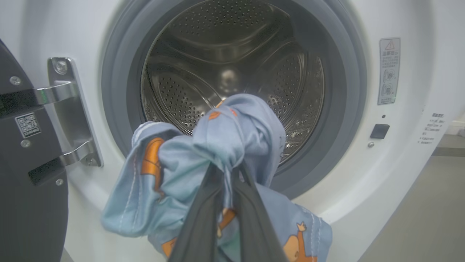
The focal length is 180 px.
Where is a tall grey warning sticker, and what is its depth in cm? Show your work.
Pixel: (389, 71)
Endpoints: (387, 103), (390, 38)
Size in pixels = √((390 - 387)² + (103 - 38)²) = 65 px
True size ≈ 8.1 cm
Distance = focal length × true size / size in pixels = 180 × 8.1 / 65 = 22.4 cm
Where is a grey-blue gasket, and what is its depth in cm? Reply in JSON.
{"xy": [341, 108], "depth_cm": 23.6}
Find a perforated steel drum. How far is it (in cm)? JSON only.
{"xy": [225, 72], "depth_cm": 52.6}
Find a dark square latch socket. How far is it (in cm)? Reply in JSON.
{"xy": [380, 131], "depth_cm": 24.9}
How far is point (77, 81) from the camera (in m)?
0.194
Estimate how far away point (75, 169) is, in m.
0.239
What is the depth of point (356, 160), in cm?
27.1
